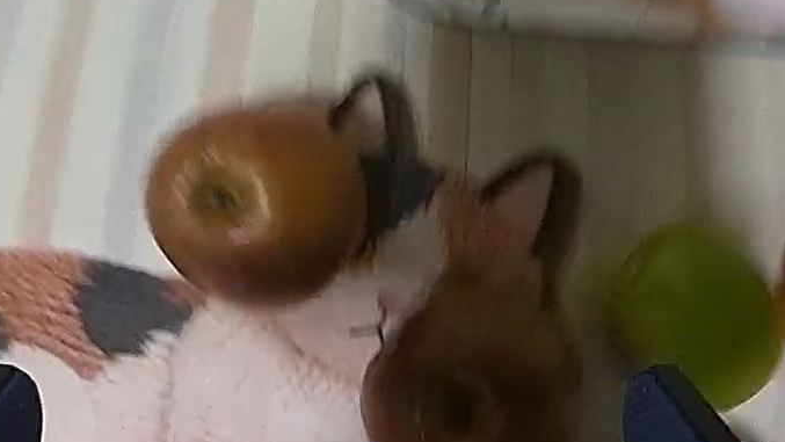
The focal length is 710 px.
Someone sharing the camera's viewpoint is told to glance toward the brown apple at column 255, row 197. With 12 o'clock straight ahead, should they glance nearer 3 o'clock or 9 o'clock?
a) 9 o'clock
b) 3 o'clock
a) 9 o'clock
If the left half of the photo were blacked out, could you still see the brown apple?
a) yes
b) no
b) no
